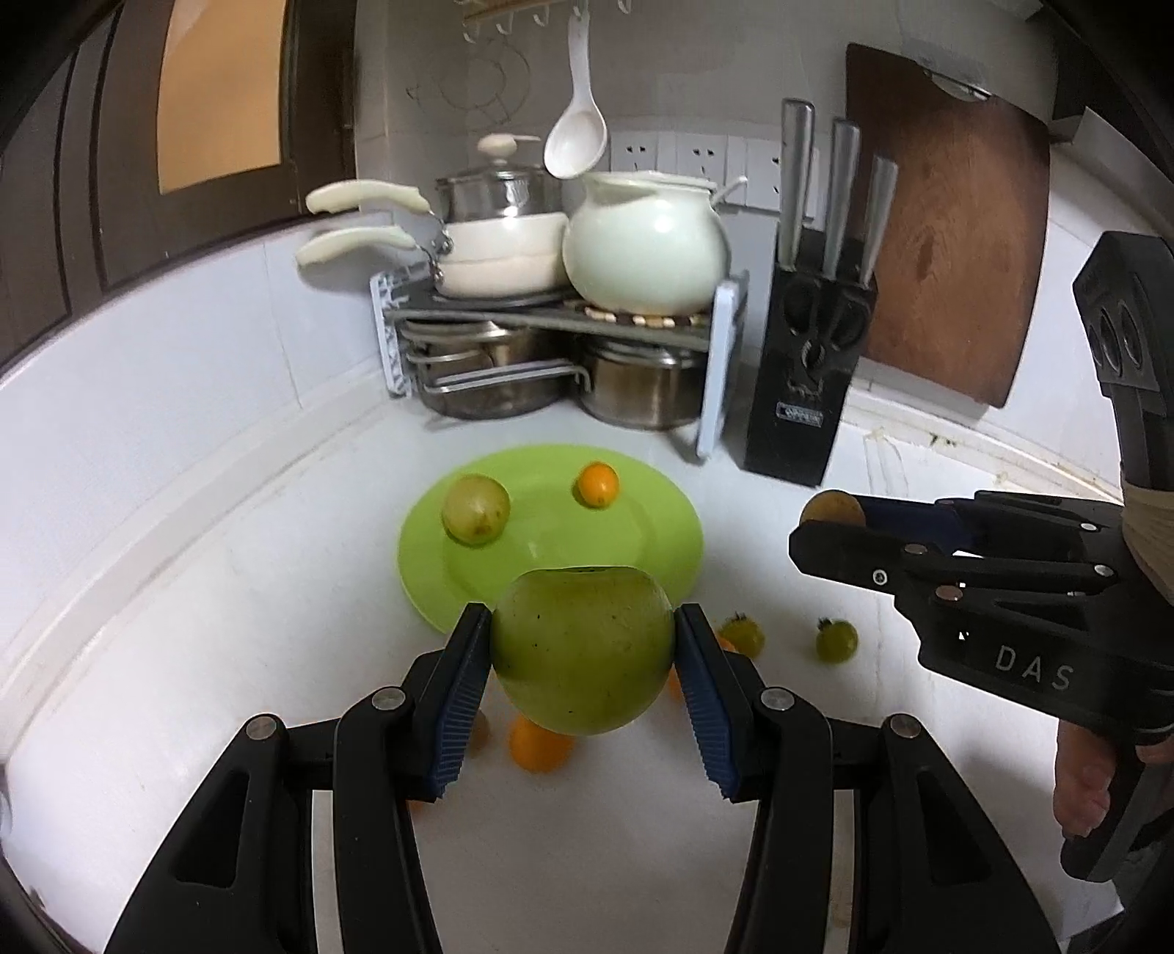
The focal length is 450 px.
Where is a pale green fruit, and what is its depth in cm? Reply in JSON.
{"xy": [475, 508], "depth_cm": 30.5}
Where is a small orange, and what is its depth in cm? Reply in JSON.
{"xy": [596, 483], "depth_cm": 34.9}
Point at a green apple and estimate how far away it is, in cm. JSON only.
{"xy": [584, 650], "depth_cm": 9.7}
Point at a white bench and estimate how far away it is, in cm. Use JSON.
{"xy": [221, 588], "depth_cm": 28.5}
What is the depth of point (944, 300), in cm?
34.4
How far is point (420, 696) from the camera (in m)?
0.079
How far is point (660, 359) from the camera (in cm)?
41.0
